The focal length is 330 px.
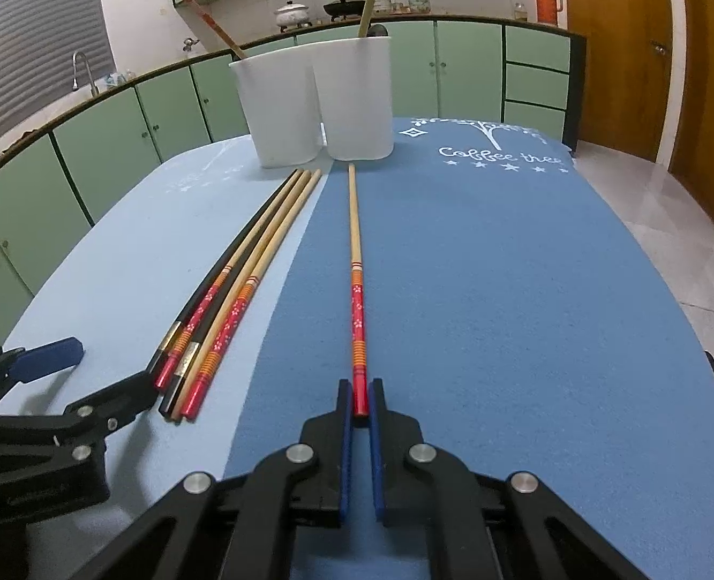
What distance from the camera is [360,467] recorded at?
0.344 feet

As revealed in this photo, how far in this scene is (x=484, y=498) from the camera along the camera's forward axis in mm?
63

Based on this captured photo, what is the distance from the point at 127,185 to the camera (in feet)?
4.07

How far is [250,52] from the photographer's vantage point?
1658mm

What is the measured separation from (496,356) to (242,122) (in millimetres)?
2373

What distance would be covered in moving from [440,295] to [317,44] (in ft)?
0.77

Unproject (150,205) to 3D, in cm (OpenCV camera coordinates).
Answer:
(-23.7, -10.1, 31.7)

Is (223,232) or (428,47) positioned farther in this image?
(428,47)

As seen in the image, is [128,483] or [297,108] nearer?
[128,483]

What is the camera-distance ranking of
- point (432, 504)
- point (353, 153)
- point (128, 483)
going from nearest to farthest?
point (432, 504) < point (128, 483) < point (353, 153)

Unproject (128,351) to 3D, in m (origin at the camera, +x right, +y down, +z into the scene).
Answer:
(-0.136, 0.034, 0.158)

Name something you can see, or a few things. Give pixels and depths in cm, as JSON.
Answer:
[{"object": "holder", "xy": [313, 104], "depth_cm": 27.6}, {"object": "single chopstick", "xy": [355, 259], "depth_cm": 18.5}]

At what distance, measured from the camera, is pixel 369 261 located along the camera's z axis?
0.19 m

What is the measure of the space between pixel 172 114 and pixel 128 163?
1.286 ft

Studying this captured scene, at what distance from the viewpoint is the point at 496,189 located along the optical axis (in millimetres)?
237

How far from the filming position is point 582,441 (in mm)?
96

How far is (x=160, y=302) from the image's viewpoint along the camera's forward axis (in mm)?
186

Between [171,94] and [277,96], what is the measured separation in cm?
166.9
